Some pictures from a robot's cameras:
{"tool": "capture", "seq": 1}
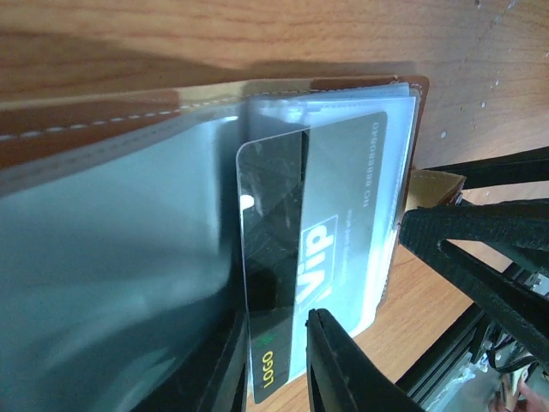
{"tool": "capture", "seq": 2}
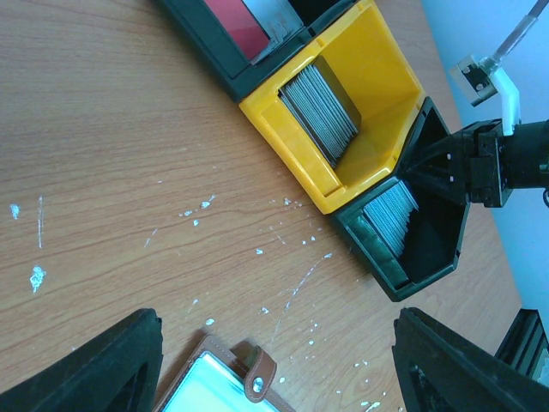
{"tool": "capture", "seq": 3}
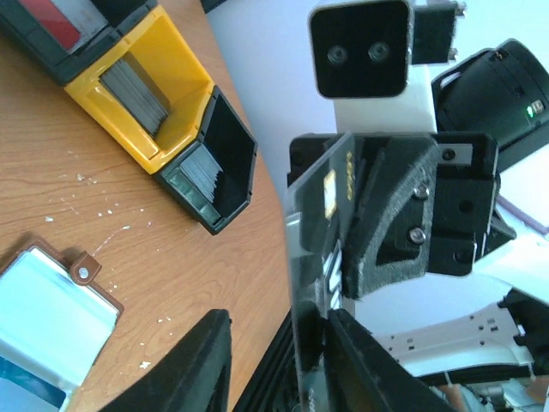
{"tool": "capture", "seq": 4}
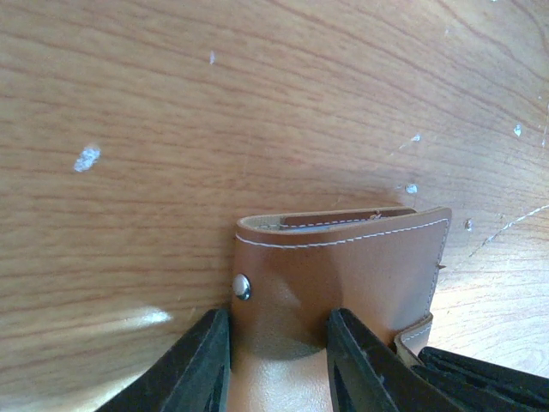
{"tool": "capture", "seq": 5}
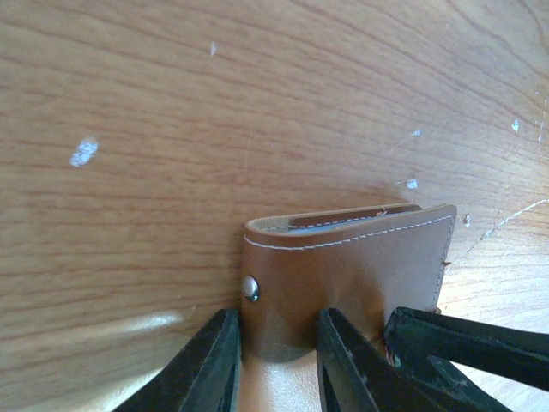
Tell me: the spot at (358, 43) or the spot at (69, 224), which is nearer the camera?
the spot at (69, 224)
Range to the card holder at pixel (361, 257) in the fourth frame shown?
93 millimeters
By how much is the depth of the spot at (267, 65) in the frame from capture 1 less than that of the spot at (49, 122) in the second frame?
117 millimeters
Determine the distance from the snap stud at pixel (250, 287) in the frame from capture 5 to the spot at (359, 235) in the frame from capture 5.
32 millimeters
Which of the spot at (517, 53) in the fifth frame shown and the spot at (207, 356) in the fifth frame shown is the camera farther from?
the spot at (517, 53) in the fifth frame shown
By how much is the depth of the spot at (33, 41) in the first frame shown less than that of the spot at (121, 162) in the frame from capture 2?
168 millimeters
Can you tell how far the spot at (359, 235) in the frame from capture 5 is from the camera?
90 millimeters
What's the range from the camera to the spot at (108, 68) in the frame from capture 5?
63 millimeters
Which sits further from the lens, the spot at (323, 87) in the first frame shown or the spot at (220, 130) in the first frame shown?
the spot at (323, 87) in the first frame shown
